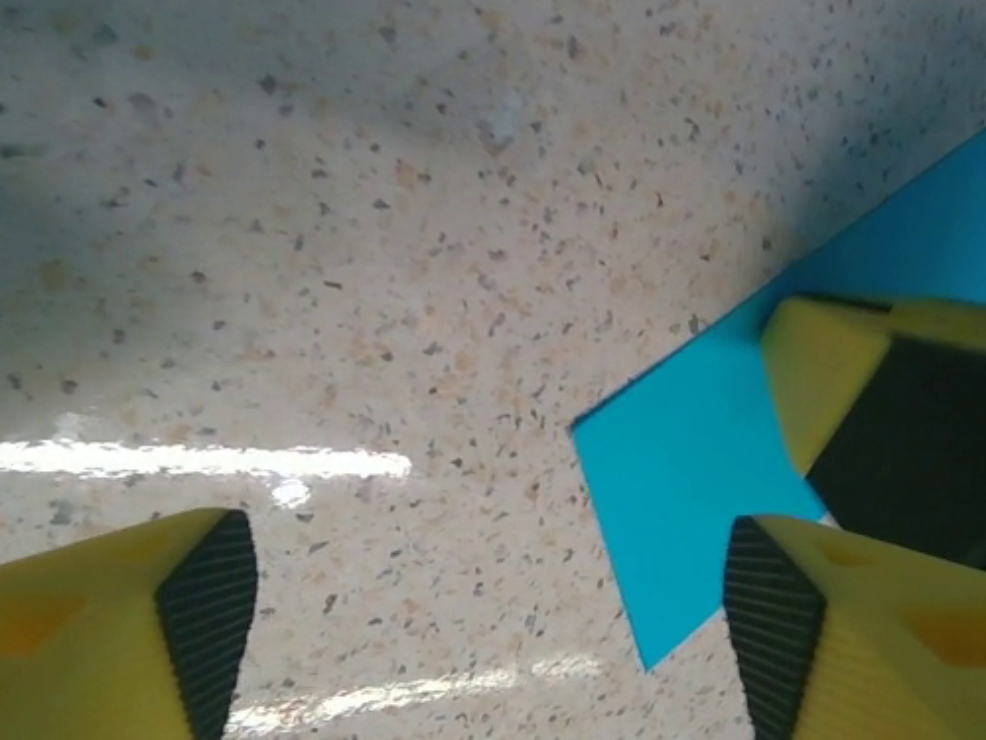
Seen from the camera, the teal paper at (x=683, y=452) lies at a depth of 18.8 centimeters.
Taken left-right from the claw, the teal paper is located 4.7 centimeters to the right.
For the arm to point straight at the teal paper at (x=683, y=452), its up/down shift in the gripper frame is 5.4 centimeters down.
